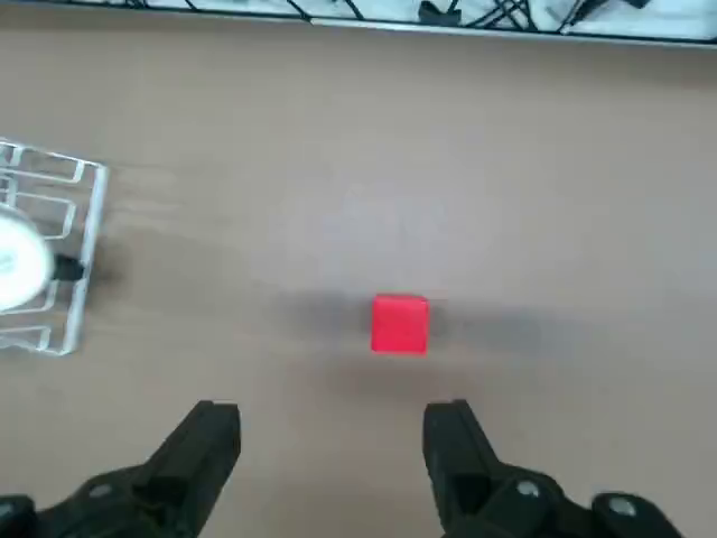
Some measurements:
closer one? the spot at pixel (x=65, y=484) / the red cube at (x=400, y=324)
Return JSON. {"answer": "red cube at (x=400, y=324)"}
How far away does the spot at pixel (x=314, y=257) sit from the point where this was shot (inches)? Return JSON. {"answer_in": 19.5}
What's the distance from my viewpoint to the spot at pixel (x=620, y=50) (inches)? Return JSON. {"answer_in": 18.6}
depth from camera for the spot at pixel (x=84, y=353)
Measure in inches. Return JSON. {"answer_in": 20.3}
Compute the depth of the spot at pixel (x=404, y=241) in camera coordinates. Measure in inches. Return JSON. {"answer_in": 19.3}
